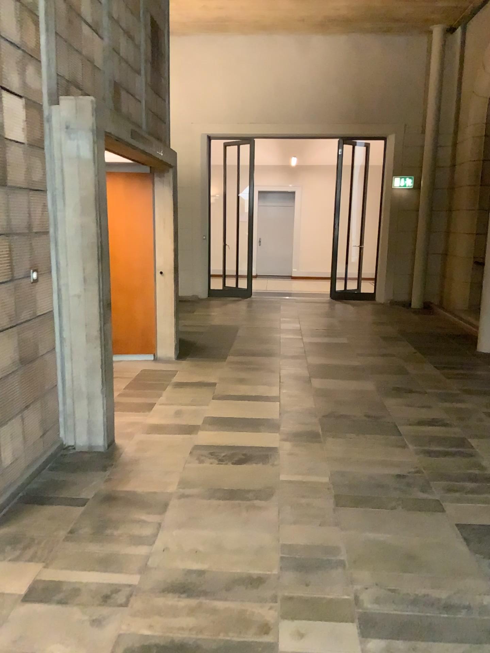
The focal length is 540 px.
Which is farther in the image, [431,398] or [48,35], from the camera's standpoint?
[431,398]

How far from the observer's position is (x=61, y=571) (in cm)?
239

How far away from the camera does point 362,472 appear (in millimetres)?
3369

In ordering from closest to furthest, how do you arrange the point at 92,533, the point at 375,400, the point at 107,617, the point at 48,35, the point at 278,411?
the point at 107,617 → the point at 92,533 → the point at 48,35 → the point at 278,411 → the point at 375,400

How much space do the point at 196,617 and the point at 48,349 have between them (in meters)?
1.99

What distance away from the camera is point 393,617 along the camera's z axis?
214 cm

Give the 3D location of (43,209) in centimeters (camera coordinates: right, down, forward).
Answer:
(-123, -67, 332)

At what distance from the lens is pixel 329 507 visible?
2.94 m

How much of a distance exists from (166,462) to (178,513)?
0.64 metres

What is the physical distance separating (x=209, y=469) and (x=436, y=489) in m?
1.35

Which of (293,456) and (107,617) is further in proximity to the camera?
(293,456)

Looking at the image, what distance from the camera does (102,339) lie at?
11.6 feet

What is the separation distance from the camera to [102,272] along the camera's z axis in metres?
3.48

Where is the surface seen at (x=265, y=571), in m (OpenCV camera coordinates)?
(0.09, 1.11, 2.40)

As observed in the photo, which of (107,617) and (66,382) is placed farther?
(66,382)

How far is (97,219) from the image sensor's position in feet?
11.1

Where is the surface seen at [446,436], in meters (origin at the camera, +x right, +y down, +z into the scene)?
(1.47, 0.85, 3.94)

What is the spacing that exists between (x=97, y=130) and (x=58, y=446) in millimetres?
2079

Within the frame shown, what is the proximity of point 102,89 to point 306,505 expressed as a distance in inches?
134

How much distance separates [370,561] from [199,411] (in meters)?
2.15

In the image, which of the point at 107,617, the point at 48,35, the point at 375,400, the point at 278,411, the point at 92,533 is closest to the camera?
the point at 107,617

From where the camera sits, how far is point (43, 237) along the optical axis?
3357 mm

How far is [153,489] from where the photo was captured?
10.2 ft
